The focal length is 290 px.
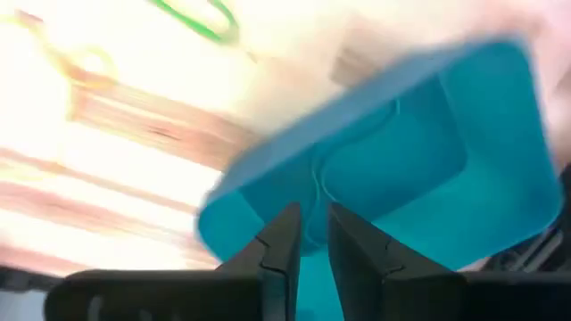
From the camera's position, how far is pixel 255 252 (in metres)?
0.07

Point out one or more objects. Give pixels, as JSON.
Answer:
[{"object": "thin blue band", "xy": [318, 181]}]

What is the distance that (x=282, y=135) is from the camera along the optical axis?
0.20 metres

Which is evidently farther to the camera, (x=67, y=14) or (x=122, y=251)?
(x=122, y=251)

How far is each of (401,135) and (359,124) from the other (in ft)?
0.11

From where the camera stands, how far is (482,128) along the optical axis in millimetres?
192

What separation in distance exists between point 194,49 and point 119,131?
0.255 ft

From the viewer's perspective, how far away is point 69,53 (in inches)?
6.94

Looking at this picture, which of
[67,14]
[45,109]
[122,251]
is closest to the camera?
[67,14]

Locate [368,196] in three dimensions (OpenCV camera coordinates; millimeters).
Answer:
(65, 27, 232)

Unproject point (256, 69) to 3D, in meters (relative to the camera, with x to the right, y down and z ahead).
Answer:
(-0.020, -0.060, 0.189)

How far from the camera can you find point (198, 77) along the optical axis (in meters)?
0.19

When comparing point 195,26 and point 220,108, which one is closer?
point 195,26

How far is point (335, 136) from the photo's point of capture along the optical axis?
21.1 centimetres

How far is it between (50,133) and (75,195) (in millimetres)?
49

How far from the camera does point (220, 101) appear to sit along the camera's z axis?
195 mm

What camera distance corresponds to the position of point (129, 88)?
0.615 feet

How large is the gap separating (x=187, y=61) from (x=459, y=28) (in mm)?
177
